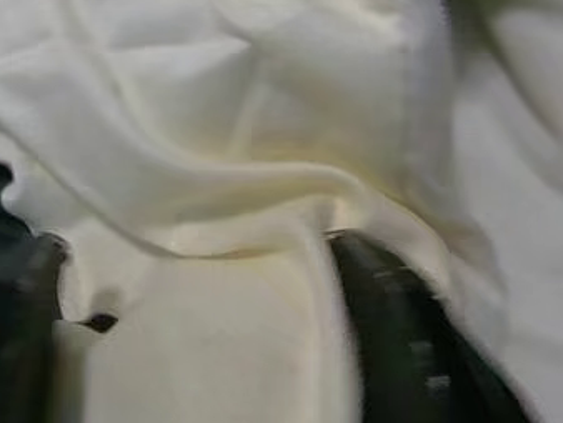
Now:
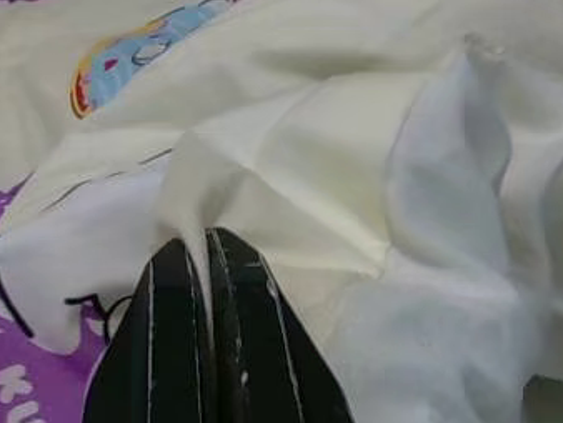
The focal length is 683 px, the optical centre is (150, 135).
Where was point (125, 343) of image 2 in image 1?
on the gripper
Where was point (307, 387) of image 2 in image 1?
on the gripper
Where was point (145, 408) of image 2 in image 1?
on the gripper
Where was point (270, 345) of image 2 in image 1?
on the gripper
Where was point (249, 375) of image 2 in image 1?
on the gripper
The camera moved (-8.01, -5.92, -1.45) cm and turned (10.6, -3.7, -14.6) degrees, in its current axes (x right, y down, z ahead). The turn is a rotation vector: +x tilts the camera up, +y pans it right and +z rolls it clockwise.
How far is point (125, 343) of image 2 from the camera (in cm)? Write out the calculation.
In image 1: it moves with the camera, so can't triangulate
Depth ≈ 8.4 cm
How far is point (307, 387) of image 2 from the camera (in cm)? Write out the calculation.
In image 1: it moves with the camera, so can't triangulate
Depth ≈ 7.6 cm
